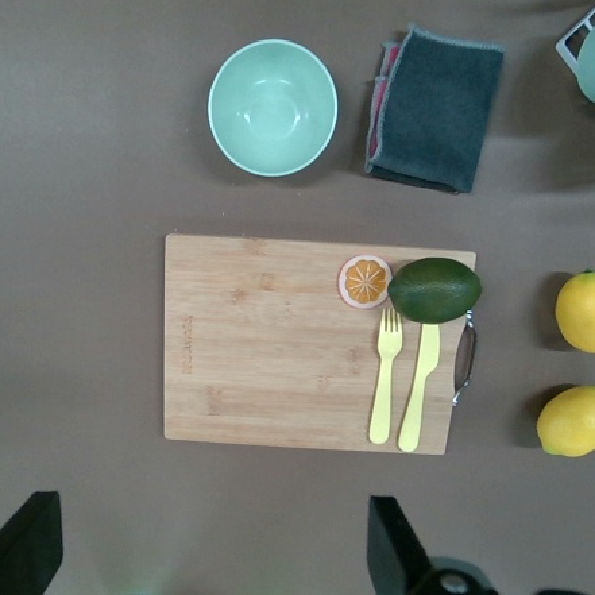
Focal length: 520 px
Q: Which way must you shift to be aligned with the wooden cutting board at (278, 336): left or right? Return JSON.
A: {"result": "right"}
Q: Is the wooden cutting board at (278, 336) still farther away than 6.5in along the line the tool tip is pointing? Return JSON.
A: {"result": true}
